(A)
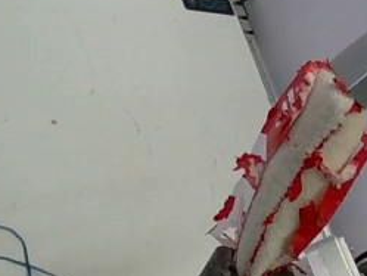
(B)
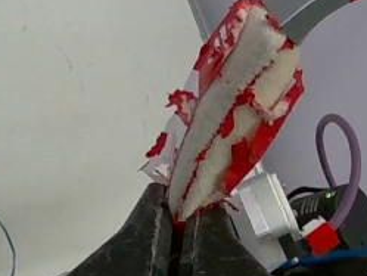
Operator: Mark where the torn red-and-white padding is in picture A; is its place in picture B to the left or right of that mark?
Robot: left
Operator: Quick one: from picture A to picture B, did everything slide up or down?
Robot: up
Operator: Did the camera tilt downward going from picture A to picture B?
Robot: yes
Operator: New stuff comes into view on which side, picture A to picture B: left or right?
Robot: right
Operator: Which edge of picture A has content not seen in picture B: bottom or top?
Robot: top
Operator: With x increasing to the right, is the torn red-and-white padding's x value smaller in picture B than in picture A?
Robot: yes
